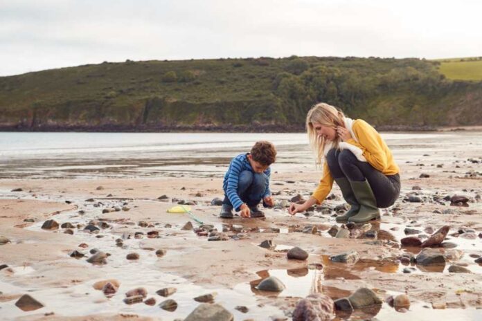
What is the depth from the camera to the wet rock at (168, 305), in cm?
415.6
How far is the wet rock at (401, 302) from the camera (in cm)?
414.1
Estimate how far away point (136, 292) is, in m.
4.438
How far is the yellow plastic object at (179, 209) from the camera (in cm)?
927.3
